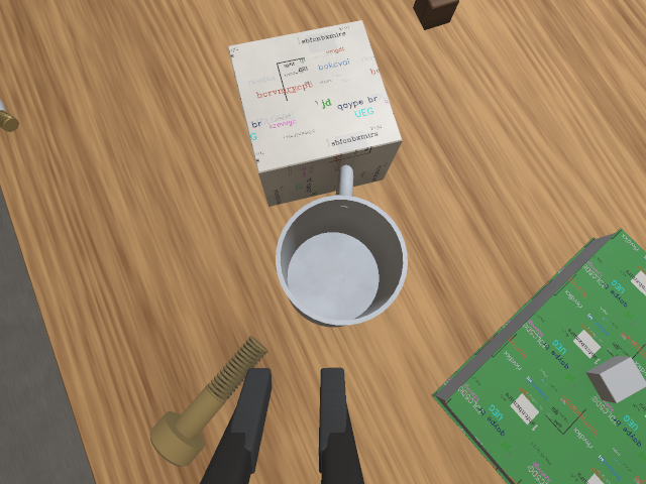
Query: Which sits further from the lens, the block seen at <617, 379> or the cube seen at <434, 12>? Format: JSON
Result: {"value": "cube"}
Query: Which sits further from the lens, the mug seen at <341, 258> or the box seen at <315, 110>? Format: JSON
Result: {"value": "mug"}
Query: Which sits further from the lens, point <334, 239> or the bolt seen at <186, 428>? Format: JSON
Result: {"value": "point <334, 239>"}
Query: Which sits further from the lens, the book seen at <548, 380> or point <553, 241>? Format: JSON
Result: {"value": "point <553, 241>"}
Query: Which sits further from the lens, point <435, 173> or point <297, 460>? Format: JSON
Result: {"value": "point <435, 173>"}
